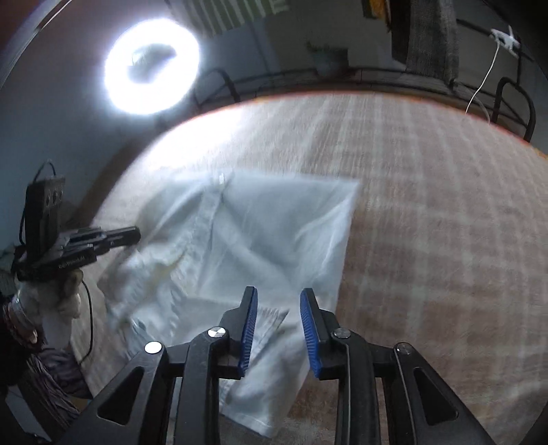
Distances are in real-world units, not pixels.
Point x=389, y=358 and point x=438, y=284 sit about 11.1cm from each other.
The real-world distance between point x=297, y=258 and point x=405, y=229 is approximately 10.3cm.
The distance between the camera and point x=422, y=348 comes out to 11.4cm.
